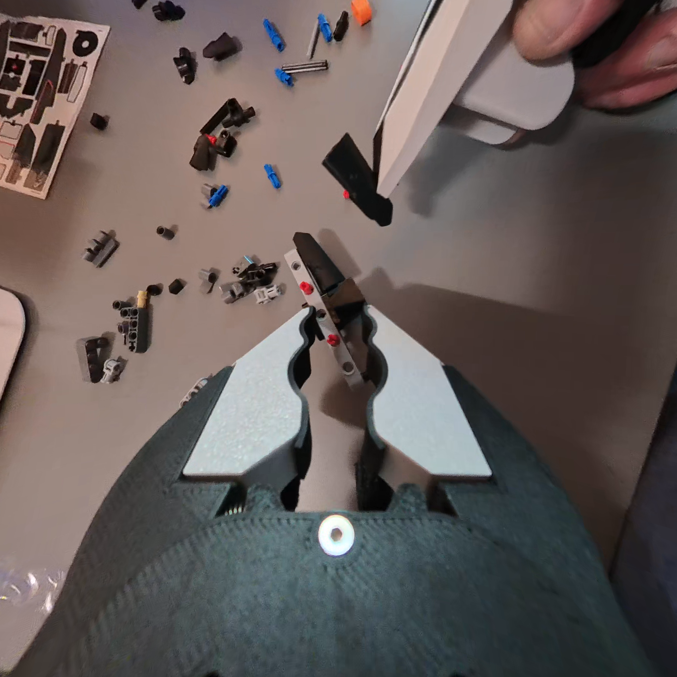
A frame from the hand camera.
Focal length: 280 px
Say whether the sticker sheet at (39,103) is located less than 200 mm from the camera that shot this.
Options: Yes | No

No

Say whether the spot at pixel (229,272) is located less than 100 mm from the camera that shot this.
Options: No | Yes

No

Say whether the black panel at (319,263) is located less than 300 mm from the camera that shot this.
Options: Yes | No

Yes

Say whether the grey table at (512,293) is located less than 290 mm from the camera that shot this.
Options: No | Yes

Yes

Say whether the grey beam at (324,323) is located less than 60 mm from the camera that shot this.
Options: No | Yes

No

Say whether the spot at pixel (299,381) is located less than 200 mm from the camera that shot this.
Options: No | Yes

Yes

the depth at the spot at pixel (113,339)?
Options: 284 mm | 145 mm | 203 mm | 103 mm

203 mm

